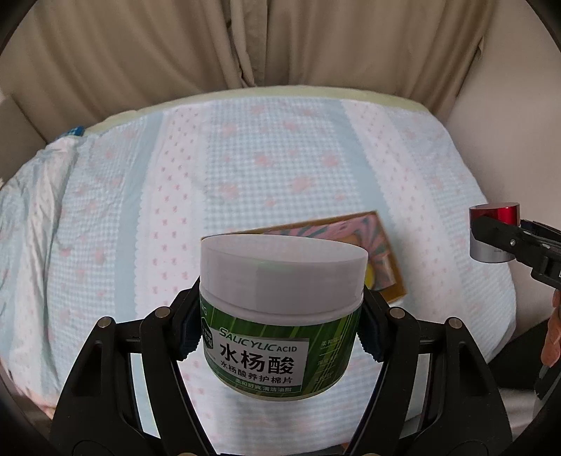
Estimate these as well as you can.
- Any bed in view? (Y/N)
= Y
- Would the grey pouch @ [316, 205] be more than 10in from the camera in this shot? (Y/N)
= No grey pouch visible
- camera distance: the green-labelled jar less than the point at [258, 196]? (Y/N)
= Y
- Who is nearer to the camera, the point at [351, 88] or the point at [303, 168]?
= point at [303, 168]
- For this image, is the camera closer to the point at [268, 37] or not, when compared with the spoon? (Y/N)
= Spoon not visible
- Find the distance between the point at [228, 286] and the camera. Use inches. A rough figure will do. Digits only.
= 3
